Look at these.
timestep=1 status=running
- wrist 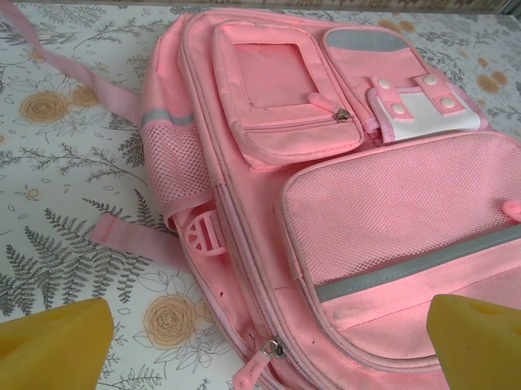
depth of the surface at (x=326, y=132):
25.7 cm
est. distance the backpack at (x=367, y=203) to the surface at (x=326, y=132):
6.7 cm
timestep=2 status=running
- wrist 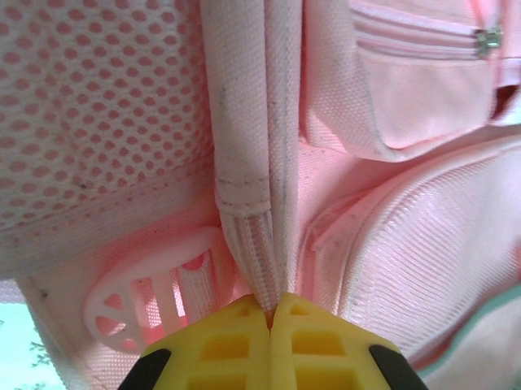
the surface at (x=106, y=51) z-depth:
7.0 cm
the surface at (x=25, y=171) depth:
7.0 cm
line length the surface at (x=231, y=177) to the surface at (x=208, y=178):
1.5 cm
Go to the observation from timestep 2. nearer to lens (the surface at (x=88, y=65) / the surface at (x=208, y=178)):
the surface at (x=88, y=65)
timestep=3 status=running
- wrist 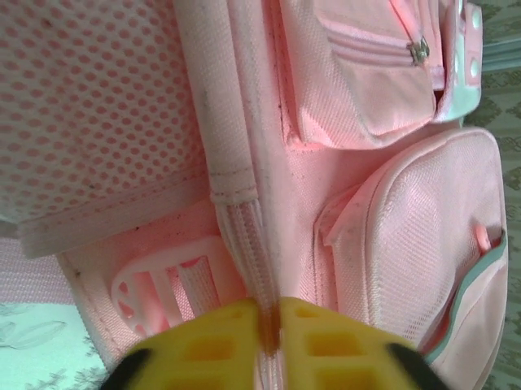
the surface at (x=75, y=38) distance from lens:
7.1 cm
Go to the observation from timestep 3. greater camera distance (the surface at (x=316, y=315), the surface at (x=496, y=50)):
the surface at (x=496, y=50)
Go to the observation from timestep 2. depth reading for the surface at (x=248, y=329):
7.1 cm
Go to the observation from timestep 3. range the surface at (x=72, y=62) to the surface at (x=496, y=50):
82.9 cm
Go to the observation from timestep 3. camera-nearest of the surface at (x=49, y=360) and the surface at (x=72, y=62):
the surface at (x=72, y=62)
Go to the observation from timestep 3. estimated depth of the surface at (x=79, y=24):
7.0 cm
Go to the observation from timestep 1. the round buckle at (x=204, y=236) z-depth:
23.0 cm
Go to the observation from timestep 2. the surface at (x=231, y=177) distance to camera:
7.8 cm
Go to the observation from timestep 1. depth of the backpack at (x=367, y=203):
23.2 cm
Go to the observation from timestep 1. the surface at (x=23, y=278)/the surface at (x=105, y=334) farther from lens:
the surface at (x=23, y=278)
